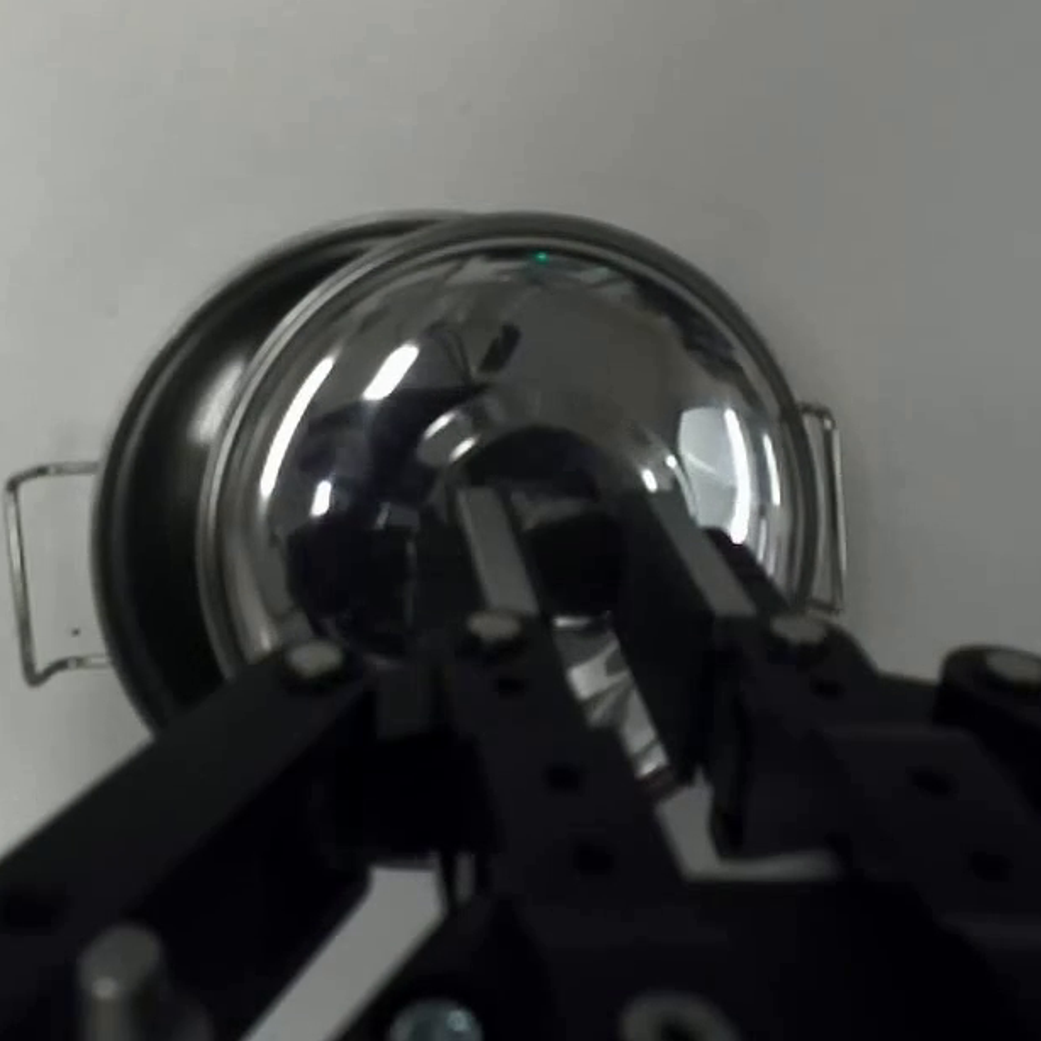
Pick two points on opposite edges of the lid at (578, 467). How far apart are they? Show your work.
Real size ≈ 9.1 cm
Edges: (232, 411), (818, 507)
Size in the image = √((818 − 232)² + (507 − 411)²) = 594 px
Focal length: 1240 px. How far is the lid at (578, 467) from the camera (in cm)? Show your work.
Depth = focal length × real size / size in the image = 1240 × 9.1 / 594 = 19.0 cm
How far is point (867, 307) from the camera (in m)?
0.225
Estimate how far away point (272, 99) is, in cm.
22.1
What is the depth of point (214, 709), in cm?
11.3
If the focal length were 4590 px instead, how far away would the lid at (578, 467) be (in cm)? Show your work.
Depth = focal length × real size / size in the image = 4590 × 9.1 / 594 = 70.3 cm
